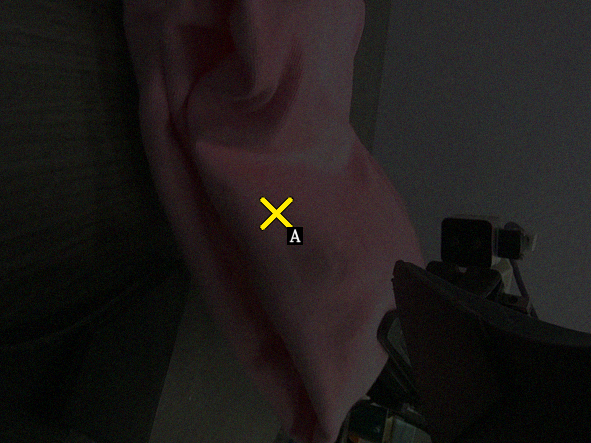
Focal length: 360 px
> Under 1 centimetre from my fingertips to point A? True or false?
false
